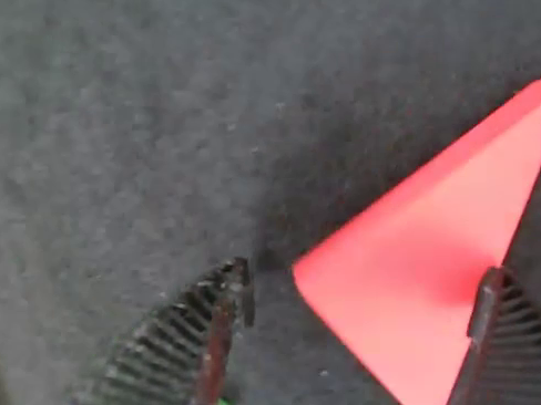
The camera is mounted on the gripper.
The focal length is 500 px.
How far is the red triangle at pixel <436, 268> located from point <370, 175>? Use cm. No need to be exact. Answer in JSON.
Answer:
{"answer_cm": 3}
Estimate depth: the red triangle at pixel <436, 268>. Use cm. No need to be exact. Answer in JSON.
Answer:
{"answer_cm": 11}
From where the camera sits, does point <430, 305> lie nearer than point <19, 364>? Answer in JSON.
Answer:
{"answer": true}
